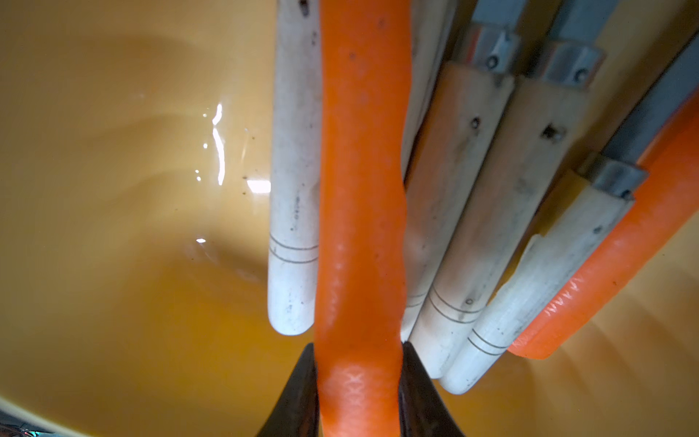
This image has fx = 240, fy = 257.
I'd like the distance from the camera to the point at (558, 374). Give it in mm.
146 millimetres.
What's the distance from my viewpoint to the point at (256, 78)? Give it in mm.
83 millimetres.
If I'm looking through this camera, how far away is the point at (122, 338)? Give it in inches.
3.7 inches.
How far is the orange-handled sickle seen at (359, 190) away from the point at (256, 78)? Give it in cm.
5.7 centimetres.
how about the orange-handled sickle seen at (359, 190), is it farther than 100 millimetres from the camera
No.
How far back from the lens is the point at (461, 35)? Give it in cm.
6.6 centimetres.
